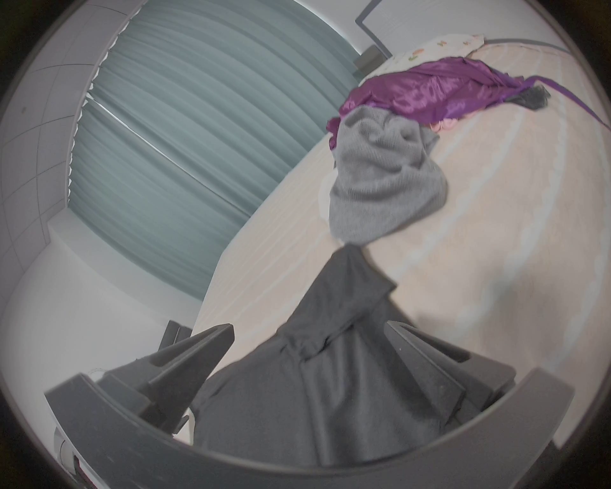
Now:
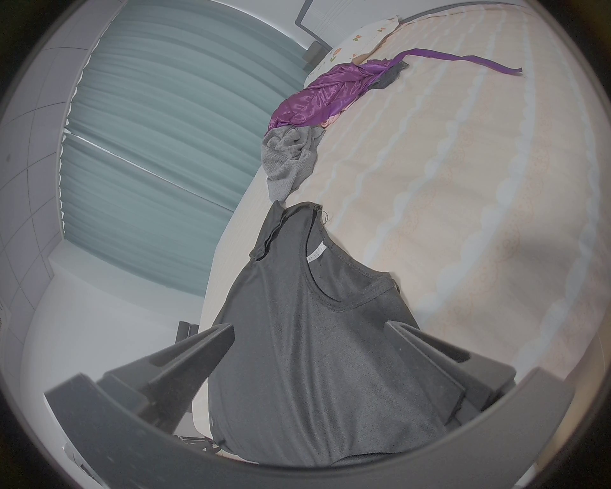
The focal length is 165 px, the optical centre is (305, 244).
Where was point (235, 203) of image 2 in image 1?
[253, 207]
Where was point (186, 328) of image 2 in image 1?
[176, 328]
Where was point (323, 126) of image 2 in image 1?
[433, 129]
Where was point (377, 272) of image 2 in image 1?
out of view
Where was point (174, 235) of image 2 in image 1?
[180, 229]
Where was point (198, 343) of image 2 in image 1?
on the gripper
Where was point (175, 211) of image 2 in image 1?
[185, 203]
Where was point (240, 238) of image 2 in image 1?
[257, 267]
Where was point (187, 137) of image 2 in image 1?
[214, 124]
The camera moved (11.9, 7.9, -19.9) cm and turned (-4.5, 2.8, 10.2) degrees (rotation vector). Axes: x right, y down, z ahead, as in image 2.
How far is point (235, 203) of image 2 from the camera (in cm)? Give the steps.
Same point in image 1: (253, 207)
Lens distortion: small
With the camera's turn undone = (253, 207) rotated by (4.5, -2.8, -10.2) degrees = (236, 203)
Disparity in x = 236 - 235 = 1 px, too small to triangulate
Depth by eye ≈ 161.1 cm
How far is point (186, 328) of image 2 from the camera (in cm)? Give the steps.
Same point in image 1: (176, 328)
Lens distortion: too large to triangulate
Depth by eye ≈ 182.0 cm
